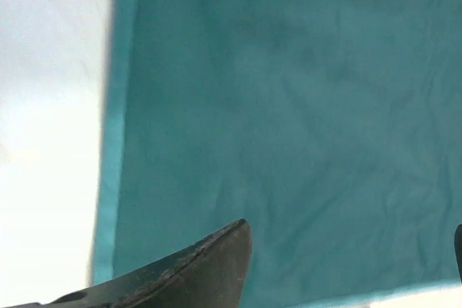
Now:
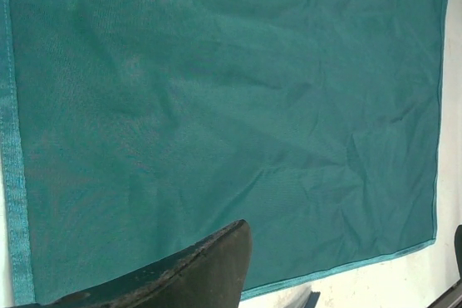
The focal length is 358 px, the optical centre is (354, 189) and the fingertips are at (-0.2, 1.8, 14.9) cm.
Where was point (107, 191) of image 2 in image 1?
[198, 190]
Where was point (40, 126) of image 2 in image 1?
[146, 115]
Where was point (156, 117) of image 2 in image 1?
[261, 114]
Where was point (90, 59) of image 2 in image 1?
[208, 44]
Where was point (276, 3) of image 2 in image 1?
out of view
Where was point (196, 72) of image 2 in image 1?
[308, 68]
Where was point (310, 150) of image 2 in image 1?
[401, 165]
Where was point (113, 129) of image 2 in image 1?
[216, 123]
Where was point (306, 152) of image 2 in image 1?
[396, 166]
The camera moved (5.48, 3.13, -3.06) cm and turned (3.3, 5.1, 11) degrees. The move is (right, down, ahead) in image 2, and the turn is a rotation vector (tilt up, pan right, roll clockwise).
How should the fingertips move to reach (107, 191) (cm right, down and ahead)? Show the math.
Same point in image 1: (198, 190)
Lens distortion: small
Corrected for the turn = (198, 190) rotated by (-3.3, -5.1, -11) degrees = (163, 245)
Shift in x = 163 - 107 = 56 px
Pixels from centre = 163 - 354 = -191 px
Depth = (focal length × move right - pixels from centre × move ahead) / shift = (358 × 5.48 - (-191) × (-3.06)) / 56 = (1961.84 - 584.46) / 56 = 1377.38 / 56 = 24.6 cm
Right of the camera = (x - centre x) × depth / focal length = (107 - 354) × 24.6 / 358 = -17.0 cm
Down from the camera = (y - centre y) × depth / focal length = (191 - 189) × 24.6 / 358 = 0.1 cm
From the fingertips = (right, down, depth) - fingertips = (-17.0, 0.1, 24.6) - (-0.2, 1.8, 14.9) = (-16.8, -1.7, 9.7) cm
Would the fingertips close on that exact spot? no
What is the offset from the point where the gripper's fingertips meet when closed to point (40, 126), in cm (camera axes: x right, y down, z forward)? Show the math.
Same point in image 1: (146, 115)
Lens distortion: small
Corrected for the turn = (146, 115) rotated by (-3.3, -5.1, -11) degrees = (94, 179)
Shift in x = 94 - 40 = 54 px
Pixels from centre = 94 - 354 = -260 px
Depth = (focal length × move right - pixels from centre × move ahead) / shift = (358 × 5.48 - (-260) × (-3.06)) / 54 = (1961.84 - 795.6) / 54 = 1166.24 / 54 = 21.6 cm
Right of the camera ≈ -19.2 cm
Down from the camera ≈ -3.8 cm
From the fingertips = (right, down, depth) - fingertips = (-19.2, -3.8, 21.6) - (-0.2, 1.8, 14.9) = (-19.0, -5.6, 6.7) cm
Would the fingertips close on that exact spot? no
